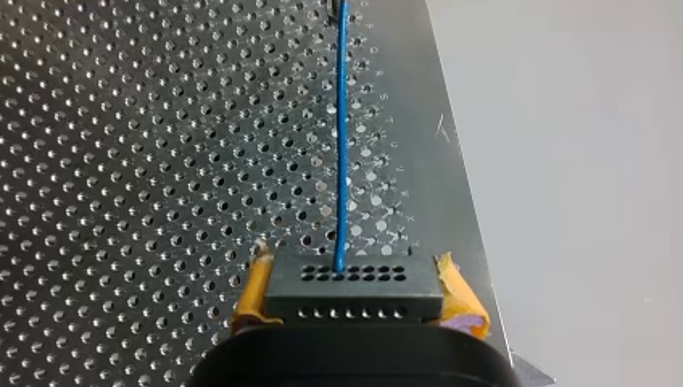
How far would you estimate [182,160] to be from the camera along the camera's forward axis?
389mm

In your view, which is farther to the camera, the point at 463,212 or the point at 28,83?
the point at 28,83

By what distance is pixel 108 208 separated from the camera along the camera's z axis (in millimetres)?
387

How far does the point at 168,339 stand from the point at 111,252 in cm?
8.2

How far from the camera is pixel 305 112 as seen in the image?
391 millimetres

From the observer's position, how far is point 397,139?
0.38 metres

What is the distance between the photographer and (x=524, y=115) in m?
0.39

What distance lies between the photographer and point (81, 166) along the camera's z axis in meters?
0.39

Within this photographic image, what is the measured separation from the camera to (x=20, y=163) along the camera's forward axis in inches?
15.60

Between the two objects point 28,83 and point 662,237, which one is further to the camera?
point 28,83

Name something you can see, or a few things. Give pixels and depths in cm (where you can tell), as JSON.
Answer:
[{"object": "thin blue cable", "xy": [343, 145]}, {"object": "perforated metal table", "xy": [121, 162], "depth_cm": 39.2}, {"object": "black perforated connector block", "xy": [355, 291]}]

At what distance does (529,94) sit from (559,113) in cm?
2.8

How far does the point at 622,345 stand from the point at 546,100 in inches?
7.80

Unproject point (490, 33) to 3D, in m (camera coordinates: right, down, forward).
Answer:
(0.119, -0.142, 0.396)

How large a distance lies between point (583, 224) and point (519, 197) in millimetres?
54

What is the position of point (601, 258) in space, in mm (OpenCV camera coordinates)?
(201, 40, 379)

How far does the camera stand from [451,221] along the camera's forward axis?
0.37 m
